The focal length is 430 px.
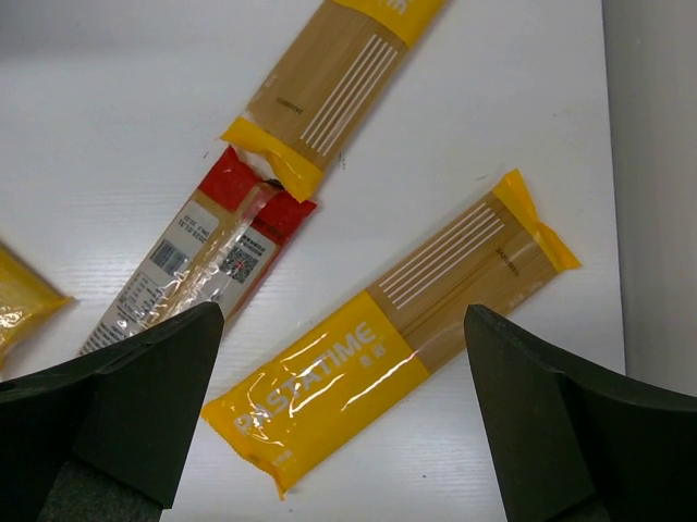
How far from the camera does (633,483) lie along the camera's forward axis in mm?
61

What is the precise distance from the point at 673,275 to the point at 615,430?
33.8 centimetres

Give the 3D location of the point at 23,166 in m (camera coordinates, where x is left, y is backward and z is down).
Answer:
(0.294, -0.371, -0.080)

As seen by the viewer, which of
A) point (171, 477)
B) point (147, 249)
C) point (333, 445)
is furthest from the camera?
point (147, 249)

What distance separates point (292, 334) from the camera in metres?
0.354

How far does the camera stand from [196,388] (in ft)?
0.421

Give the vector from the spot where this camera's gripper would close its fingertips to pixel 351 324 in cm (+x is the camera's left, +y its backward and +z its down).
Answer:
(0.0, -18.9, 3.3)

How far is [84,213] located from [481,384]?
1.216 ft

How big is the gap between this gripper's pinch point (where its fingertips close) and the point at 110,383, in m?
0.078

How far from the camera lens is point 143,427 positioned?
0.097 metres

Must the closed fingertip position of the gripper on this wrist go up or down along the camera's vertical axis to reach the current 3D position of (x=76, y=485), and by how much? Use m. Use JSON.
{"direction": "down", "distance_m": 0.021}

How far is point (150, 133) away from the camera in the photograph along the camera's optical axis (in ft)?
1.220

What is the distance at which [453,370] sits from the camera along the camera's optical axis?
1.147 feet

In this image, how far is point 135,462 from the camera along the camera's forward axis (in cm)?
9.4

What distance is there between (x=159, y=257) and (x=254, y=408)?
14.1 cm

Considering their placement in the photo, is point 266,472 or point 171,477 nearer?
point 171,477

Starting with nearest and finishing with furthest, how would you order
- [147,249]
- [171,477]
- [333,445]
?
[171,477], [333,445], [147,249]

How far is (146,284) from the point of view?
336 mm

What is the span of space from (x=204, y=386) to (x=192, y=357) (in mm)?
16

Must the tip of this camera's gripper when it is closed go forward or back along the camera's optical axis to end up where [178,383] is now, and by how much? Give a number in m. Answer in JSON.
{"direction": "back", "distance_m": 0.034}

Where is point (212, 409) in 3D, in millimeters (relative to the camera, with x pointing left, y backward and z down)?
(114, -334, 119)

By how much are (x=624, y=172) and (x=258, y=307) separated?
13.13 inches

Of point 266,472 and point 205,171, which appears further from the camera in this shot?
point 205,171

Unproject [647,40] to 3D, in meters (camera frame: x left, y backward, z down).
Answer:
(-0.239, -0.349, -0.180)

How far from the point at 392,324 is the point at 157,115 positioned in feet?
0.895

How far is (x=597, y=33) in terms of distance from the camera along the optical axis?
375 millimetres

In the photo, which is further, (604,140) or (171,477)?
(604,140)
